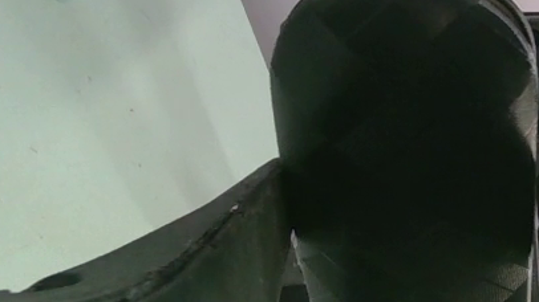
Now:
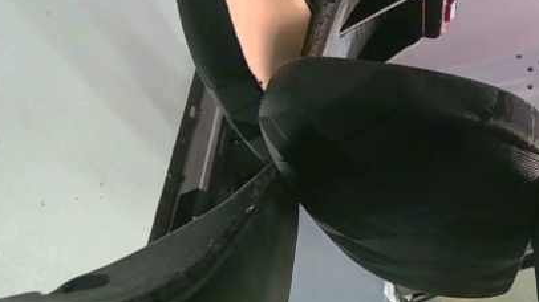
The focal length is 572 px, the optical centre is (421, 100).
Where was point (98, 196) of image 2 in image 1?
out of view
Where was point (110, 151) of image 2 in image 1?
hidden
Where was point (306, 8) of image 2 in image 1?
hidden
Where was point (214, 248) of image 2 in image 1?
on the gripper
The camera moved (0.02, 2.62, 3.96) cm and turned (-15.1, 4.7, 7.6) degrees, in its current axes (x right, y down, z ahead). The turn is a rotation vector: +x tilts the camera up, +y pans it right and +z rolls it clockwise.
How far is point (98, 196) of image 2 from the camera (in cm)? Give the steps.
In image 1: out of view, so can't triangulate
Depth ~ 37.4 cm
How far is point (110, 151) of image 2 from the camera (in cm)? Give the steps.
In image 1: hidden, so can't triangulate
Depth ~ 39.9 cm
